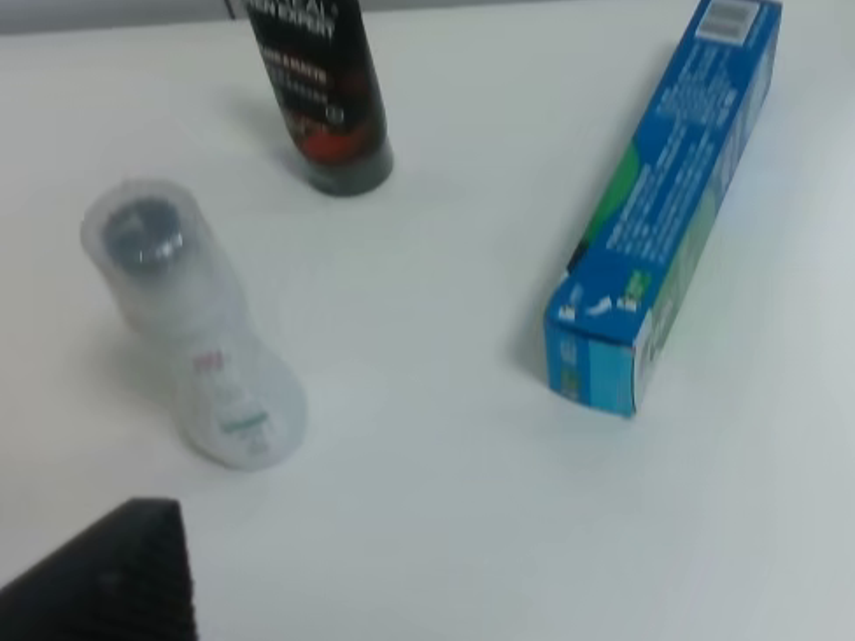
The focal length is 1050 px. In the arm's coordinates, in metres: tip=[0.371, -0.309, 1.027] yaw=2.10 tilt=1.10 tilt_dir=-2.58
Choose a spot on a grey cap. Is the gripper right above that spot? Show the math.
Grey cap: pixel (148, 233)
Spot straight below the gripper: below the picture
Gap right in the picture ≈ -0.145 m
Gap up in the picture ≈ 0.188 m
Picture right, in the arm's axes = (cos(yaw), sin(yaw)) = (cos(2.10), sin(2.10)) = (-0.505, 0.863)
Picture up, in the arm's axes = (-sin(yaw), cos(yaw)) = (-0.863, -0.505)
Move = gap right × picture right + gap up × picture up = -0.145 × (-0.505, 0.863) + 0.188 × (-0.863, -0.505) = (-0.089, -0.220) m
Goal = tip + move = (0.371, -0.309) + (-0.089, -0.220) = (0.282, -0.529) m
Length of the move = √((-0.089)² + (-0.220)²) = 0.237 m
Lined up (within 0.02 m)? 0.237 ≥ 0.02, so no
